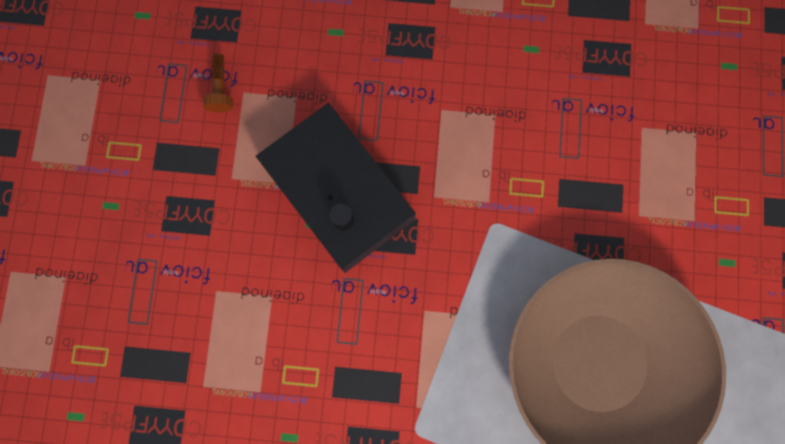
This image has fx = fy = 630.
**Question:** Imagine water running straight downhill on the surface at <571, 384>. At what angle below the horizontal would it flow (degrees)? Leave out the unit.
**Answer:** 0

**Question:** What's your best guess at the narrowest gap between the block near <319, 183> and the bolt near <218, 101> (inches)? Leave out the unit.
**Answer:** 3.3

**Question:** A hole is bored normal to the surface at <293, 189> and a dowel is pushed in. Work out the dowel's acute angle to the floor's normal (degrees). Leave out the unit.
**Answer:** 0

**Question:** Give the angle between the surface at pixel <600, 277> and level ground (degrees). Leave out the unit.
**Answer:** 47

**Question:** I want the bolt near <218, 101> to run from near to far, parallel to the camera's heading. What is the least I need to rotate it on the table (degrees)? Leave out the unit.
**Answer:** 1

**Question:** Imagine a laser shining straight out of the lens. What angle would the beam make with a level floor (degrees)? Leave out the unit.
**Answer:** 81

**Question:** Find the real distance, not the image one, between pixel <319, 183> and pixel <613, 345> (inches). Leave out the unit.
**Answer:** 16.7

